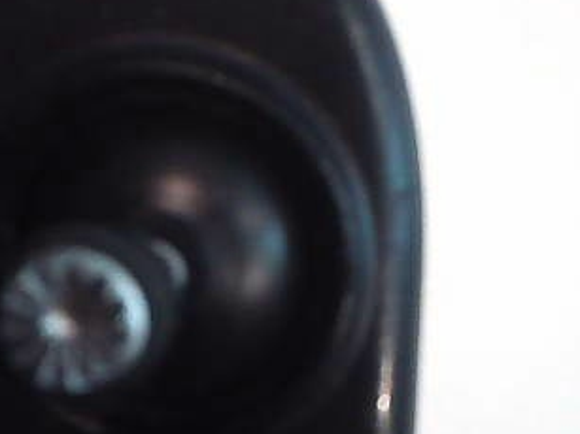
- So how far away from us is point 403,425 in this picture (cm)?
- approximately 7 centimetres
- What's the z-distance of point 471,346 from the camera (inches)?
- approximately 4 inches
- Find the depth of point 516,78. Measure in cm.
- approximately 10 centimetres
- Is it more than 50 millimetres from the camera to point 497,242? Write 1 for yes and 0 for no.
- 1
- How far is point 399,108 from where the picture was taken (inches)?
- approximately 3 inches
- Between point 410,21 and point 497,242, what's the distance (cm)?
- approximately 3 centimetres
